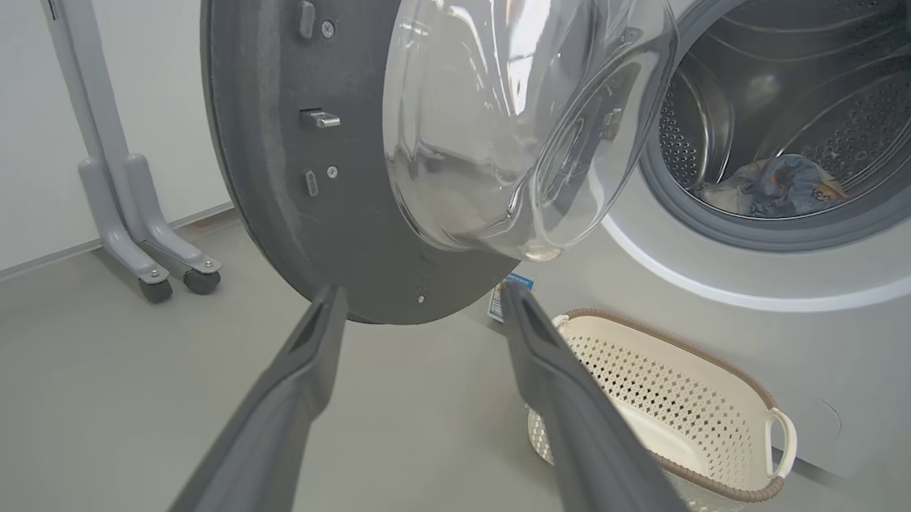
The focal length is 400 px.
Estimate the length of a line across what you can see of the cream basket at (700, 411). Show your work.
True size ≈ 24.8 cm
Opposite edges: (636, 324), (766, 500)
Size in pixels = √((766 - 636)² + (500 - 324)²) = 219 px
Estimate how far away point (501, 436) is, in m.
0.56
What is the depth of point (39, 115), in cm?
59.1
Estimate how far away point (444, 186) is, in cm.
26.2
